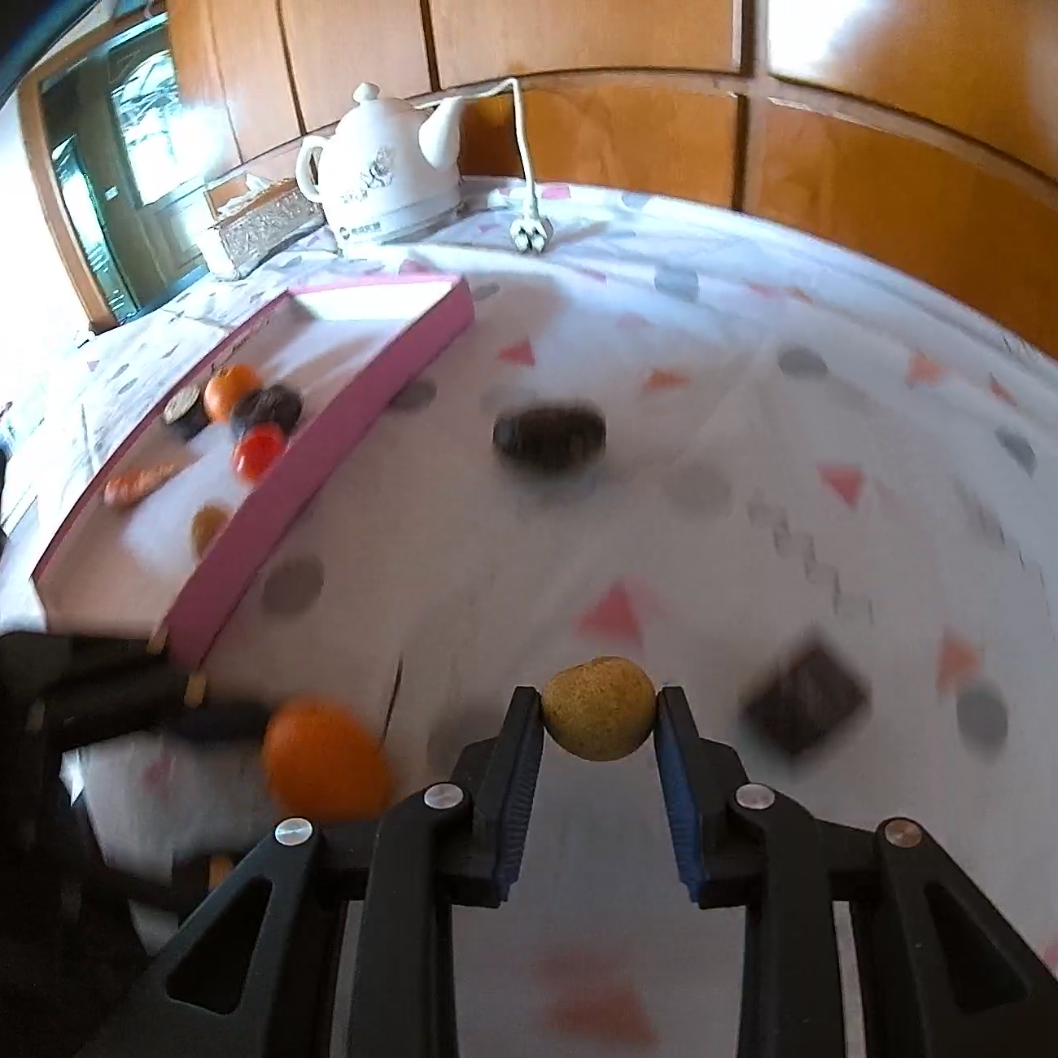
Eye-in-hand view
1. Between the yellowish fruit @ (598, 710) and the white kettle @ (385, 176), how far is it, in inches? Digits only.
20.0
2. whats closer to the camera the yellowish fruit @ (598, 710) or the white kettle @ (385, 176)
yellowish fruit
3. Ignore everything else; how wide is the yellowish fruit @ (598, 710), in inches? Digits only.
1.0
